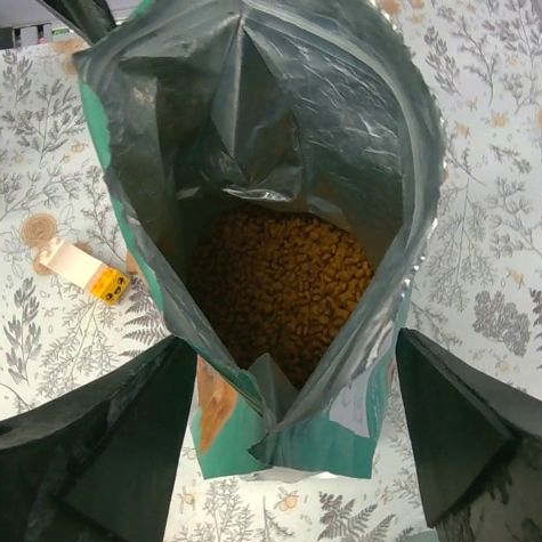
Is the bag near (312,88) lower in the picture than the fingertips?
Nope.
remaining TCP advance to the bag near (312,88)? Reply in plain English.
The bag near (312,88) lies ahead of the gripper tips, along the gripper axis, by 10.2 centimeters.
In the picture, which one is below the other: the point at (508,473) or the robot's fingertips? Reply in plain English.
In the picture, the point at (508,473) is below the robot's fingertips.
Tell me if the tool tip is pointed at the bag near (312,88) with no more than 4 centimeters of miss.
yep
